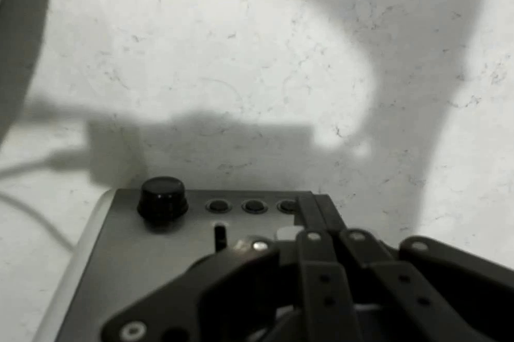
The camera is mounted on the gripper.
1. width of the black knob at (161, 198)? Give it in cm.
3
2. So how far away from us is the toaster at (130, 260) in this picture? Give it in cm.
19
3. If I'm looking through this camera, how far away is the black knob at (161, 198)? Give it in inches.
8
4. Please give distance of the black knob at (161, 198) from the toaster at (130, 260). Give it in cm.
4
